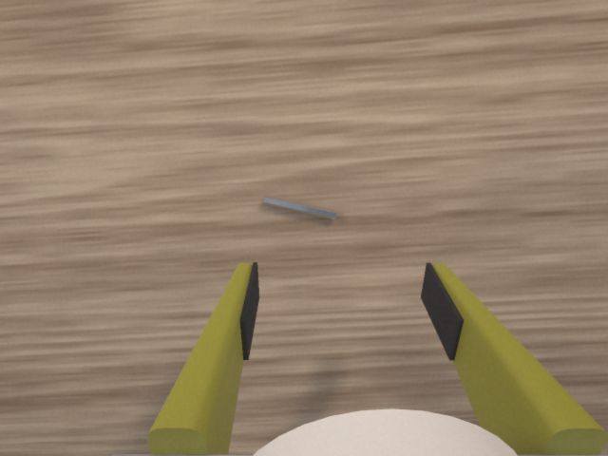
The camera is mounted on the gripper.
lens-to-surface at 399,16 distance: 18.5 cm
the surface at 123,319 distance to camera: 21.2 cm
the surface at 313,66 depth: 19.0 cm
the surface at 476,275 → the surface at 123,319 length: 19.5 cm
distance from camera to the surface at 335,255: 20.2 cm
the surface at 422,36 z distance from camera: 18.6 cm
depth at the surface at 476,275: 20.0 cm
